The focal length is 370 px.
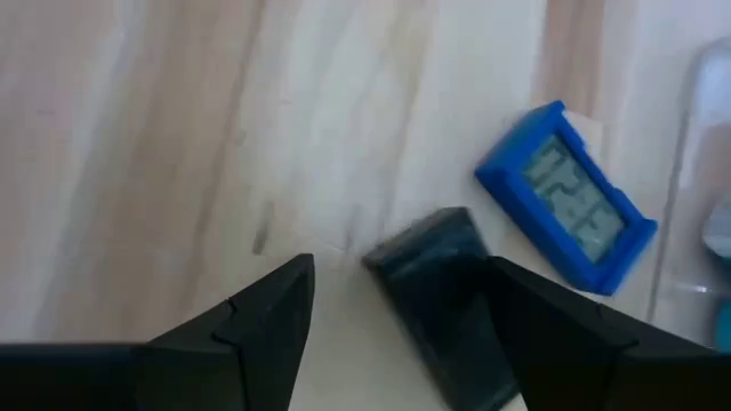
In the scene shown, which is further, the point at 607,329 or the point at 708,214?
the point at 708,214

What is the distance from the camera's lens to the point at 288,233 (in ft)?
0.37

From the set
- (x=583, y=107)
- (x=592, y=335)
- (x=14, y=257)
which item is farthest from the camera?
(x=583, y=107)

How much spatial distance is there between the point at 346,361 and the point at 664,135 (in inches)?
6.33

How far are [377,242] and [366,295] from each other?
0.02 m

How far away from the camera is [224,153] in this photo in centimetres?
11.0

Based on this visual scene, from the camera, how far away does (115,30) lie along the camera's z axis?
0.10 metres

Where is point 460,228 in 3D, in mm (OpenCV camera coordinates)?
(28, 6, 111)

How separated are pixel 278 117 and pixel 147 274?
0.06m

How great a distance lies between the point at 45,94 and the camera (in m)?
0.10

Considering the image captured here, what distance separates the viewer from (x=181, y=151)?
0.11 m

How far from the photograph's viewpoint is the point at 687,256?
6.22 inches

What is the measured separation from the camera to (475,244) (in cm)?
11.2

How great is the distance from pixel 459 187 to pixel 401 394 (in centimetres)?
7.3

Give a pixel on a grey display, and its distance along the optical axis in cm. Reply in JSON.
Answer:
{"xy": [567, 226], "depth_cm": 12.8}

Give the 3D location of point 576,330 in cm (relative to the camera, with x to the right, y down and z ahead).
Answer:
(3.8, 2.2, 6.6)

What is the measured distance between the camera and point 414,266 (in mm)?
105

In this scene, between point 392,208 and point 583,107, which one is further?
point 583,107
